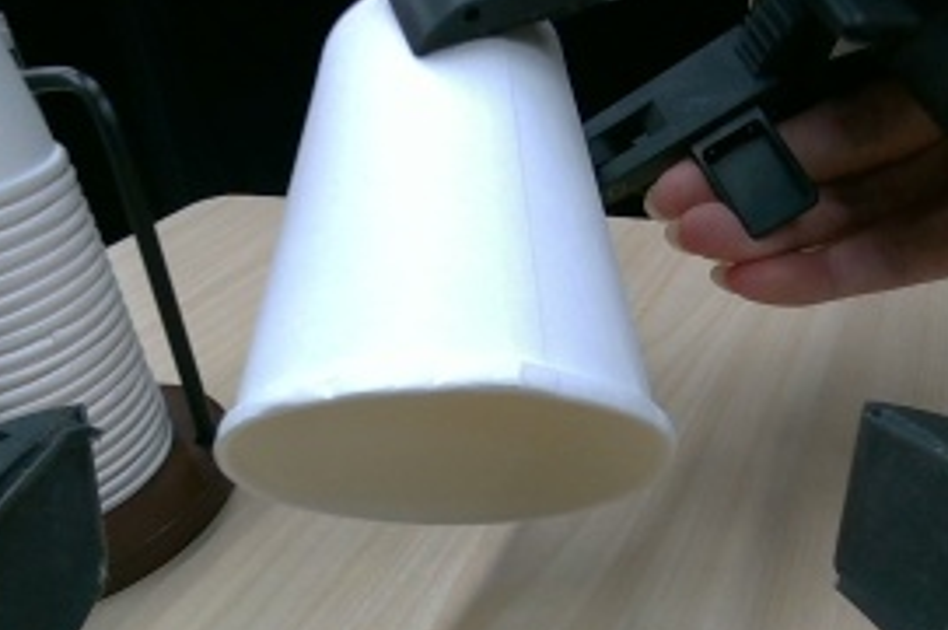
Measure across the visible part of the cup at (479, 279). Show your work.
Real size ≈ 9.4 cm
Endpoints: (429, 523), (531, 29)
Size in pixels = sqrt((531 - 429)^2 + (523 - 29)^2) = 504 px
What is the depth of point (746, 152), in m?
0.179
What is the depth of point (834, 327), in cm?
27.8
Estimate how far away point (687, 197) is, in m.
0.183
